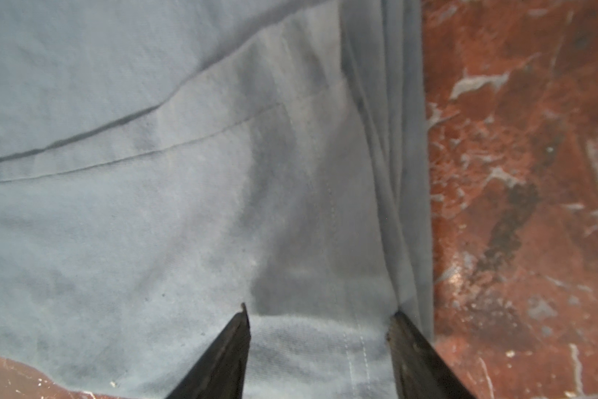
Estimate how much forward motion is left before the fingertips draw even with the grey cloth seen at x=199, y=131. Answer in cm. 2 cm
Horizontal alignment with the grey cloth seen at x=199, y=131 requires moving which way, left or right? left
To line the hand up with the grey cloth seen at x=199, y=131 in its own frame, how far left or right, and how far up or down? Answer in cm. left: 4 cm, up: 6 cm
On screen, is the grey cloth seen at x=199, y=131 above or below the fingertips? above
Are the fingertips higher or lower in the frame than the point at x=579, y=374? higher
